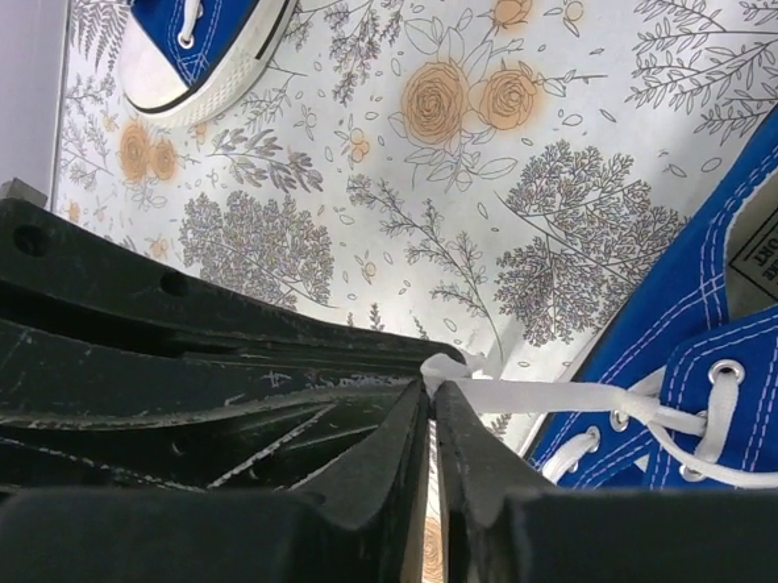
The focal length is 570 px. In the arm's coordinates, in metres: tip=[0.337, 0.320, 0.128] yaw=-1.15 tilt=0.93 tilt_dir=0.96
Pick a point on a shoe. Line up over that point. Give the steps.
Shoe: pixel (199, 45)
Going straight down, the gripper lands at: (593, 336)
Offset right in the picture ~ -0.221 m
Offset up in the picture ~ 0.157 m
Picture right, in the arm's axes = (cos(yaw), sin(yaw)) = (cos(-1.15), sin(-1.15)) = (0.408, -0.913)
Picture up, in the arm's axes = (-sin(yaw), cos(yaw)) = (0.913, 0.408)
Move = offset right * picture right + offset up * picture up = -0.221 * (0.408, -0.913) + 0.157 * (0.913, 0.408) = (0.053, 0.266) m
Target = tip + move = (0.337, 0.320) + (0.053, 0.266) = (0.390, 0.586) m
Distance to move = sqrt(0.053**2 + 0.266**2) = 0.271 m
Lined up before moving (within 0.02 m)? 0.271 >= 0.02, so no
